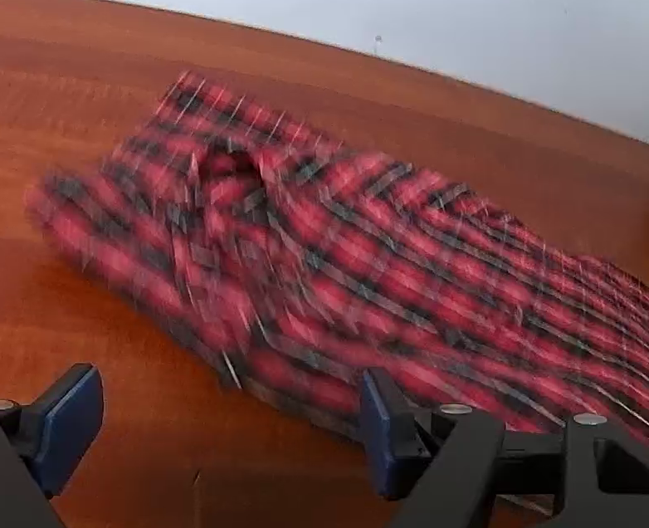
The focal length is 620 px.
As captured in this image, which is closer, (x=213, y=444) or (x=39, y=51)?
(x=213, y=444)

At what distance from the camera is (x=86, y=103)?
0.423 meters

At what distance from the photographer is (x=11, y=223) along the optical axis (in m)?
0.326

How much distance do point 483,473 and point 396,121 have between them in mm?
508

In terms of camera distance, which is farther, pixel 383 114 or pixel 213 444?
pixel 383 114

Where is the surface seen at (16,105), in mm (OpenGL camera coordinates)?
(-214, 110, -392)

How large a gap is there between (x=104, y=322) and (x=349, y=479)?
146mm

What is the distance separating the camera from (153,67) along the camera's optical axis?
1.589 ft

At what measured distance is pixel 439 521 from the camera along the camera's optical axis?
7.2cm

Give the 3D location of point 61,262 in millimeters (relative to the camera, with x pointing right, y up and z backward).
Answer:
(-142, 0, -321)

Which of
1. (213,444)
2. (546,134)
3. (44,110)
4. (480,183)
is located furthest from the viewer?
(546,134)

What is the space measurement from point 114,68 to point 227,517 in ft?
1.182

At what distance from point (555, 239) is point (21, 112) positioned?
443 millimetres

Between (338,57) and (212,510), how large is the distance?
0.487m

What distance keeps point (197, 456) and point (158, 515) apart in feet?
0.118

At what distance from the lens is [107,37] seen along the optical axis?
1.619 ft

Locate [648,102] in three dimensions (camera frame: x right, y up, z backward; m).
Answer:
(0.461, 0.215, -0.777)

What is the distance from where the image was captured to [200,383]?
30.3cm

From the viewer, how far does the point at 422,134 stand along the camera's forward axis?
0.566 m

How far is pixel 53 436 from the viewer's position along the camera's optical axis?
4.00 inches

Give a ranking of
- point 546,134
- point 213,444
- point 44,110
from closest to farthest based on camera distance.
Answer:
point 213,444 < point 44,110 < point 546,134

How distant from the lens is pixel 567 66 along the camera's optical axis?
71.2 centimetres

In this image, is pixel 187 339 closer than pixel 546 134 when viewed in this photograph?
Yes
